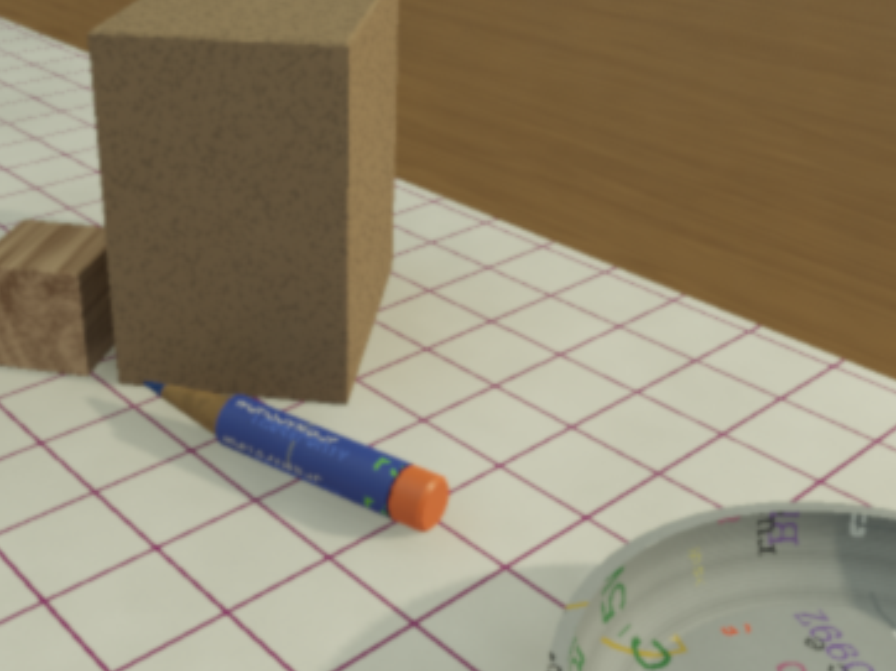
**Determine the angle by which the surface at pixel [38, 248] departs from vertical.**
90°

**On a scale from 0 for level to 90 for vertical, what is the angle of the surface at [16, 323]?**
90°

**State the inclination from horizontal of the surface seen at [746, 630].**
0°

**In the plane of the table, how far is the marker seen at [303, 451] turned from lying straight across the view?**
32°

